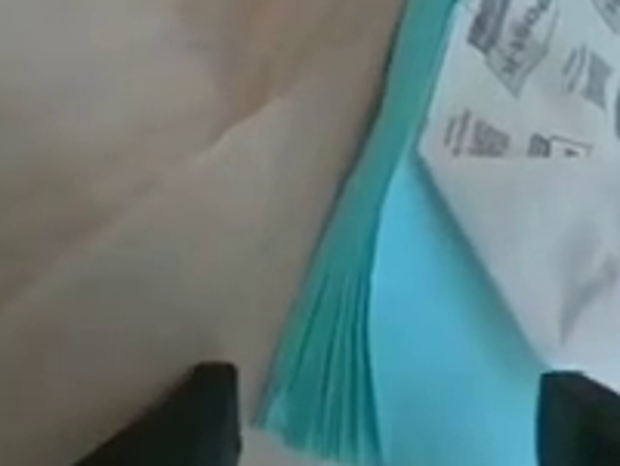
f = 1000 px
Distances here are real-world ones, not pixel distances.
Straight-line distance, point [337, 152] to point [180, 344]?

2.7 centimeters

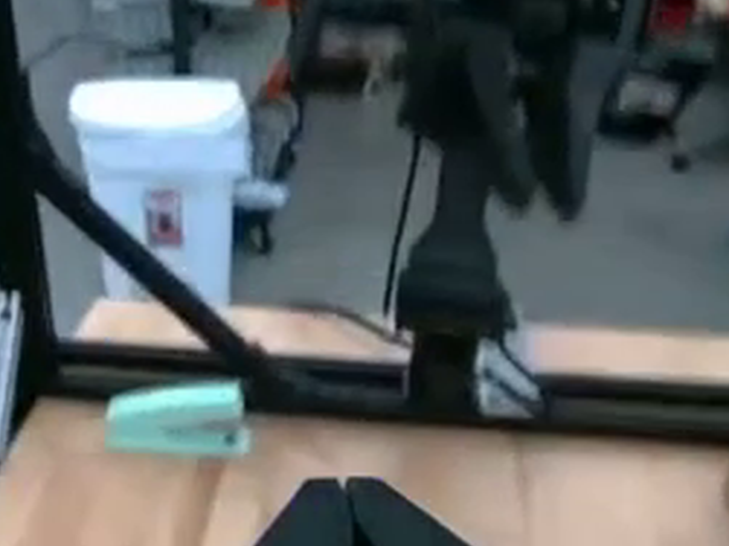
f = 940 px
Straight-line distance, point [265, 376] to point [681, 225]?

273.6 centimeters

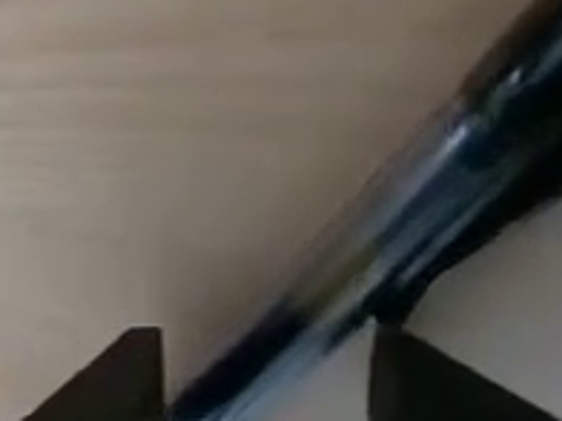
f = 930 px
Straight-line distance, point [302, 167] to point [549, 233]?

2.1 centimeters

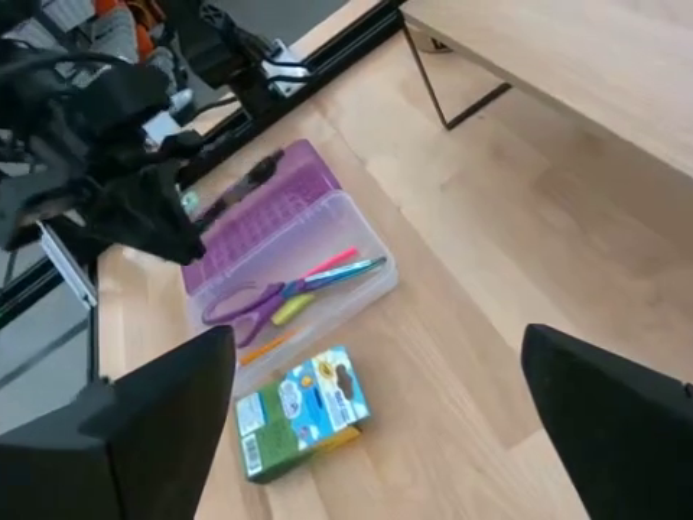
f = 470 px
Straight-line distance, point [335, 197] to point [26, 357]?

231.8 centimeters

